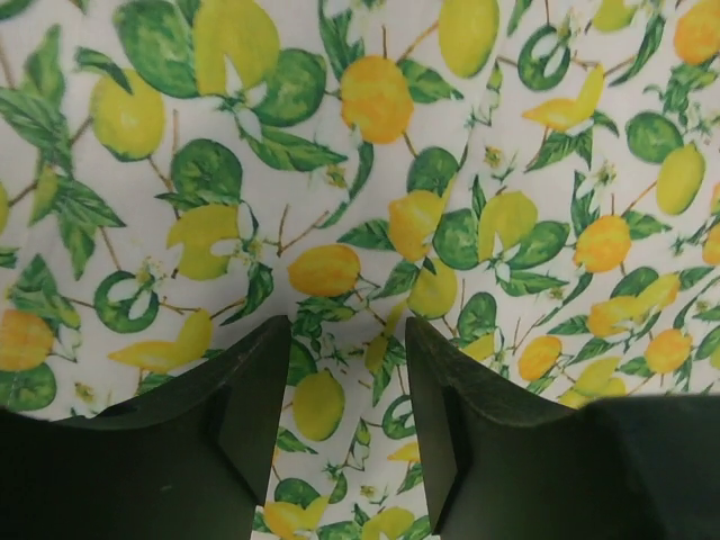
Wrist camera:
farther one between the spot at column 696, row 32 and the spot at column 223, row 45 ... spot at column 696, row 32
farther one between the spot at column 408, row 421 and the spot at column 309, row 187 ... spot at column 408, row 421
farther one between the spot at column 163, row 345 and the spot at column 160, row 48 ... spot at column 163, row 345
distance camera to the spot at column 573, row 273 (cm) ... 17.0
direct distance the spot at column 163, row 345–the spot at column 223, row 45 (cm) ... 9.3
the spot at column 160, row 48 / the spot at column 696, row 32 distance (cm) ... 16.8
line length the spot at column 408, row 421 to the spot at column 573, row 273 (cm) ... 8.7
